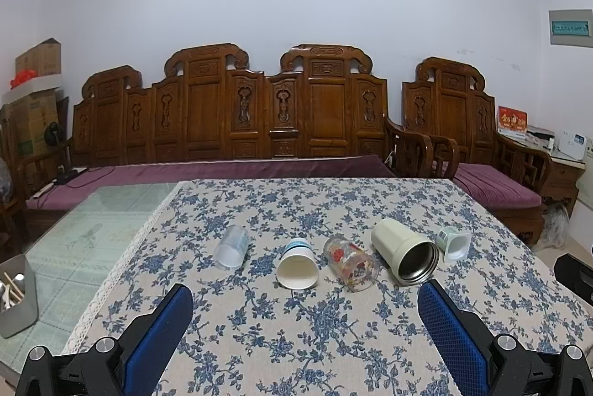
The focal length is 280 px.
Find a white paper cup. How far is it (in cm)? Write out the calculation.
Position in the image: (297, 270)
Edges: (278, 263), (317, 263)
Apparent size = 317 − 278 = 39 px
True size ≈ 6.3 cm
Distance = focal length × true size / apparent size = 280 × 6.3 / 39 = 45.2 cm
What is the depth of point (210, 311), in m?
0.414
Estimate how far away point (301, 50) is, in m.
1.418
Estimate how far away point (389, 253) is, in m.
0.486
